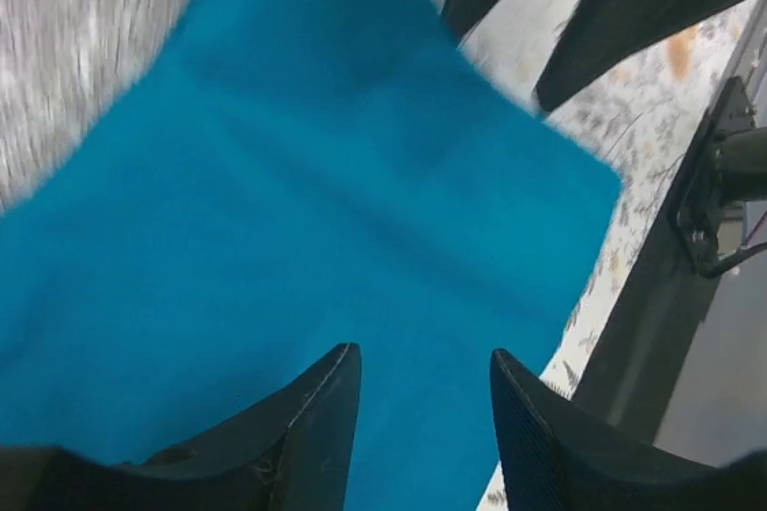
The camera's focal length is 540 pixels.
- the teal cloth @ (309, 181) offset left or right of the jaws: Left 4 centimetres
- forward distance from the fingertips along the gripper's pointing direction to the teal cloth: 8 centimetres
